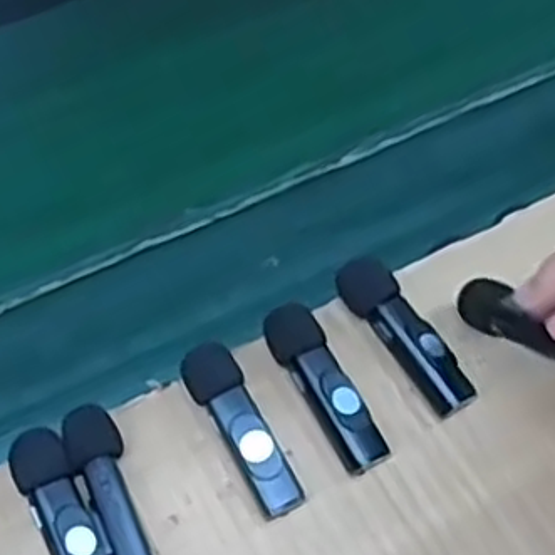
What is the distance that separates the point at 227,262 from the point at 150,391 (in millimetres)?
80

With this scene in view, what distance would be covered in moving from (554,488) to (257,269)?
140mm

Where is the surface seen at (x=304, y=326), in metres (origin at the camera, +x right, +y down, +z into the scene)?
(0.009, 0.018, 0.367)

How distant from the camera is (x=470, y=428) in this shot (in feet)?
1.20

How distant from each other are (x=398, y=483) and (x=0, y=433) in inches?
5.84

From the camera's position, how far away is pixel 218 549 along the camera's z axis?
33.6 centimetres

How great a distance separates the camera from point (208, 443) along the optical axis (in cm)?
35.2

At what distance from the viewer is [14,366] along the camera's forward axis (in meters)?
0.39

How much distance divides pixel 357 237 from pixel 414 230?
2.4 centimetres

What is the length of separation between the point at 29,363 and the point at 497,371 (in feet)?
0.59

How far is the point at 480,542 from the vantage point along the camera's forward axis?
1.143 feet

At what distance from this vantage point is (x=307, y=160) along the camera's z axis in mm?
461

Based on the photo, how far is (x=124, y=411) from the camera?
35.8 centimetres

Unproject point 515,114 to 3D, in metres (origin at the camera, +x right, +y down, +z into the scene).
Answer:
(0.109, -0.076, 0.475)

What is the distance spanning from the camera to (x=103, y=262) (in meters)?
0.43

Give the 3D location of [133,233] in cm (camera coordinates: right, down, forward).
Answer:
(-6.5, -1.9, 43.9)

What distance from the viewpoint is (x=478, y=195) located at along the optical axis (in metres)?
0.44
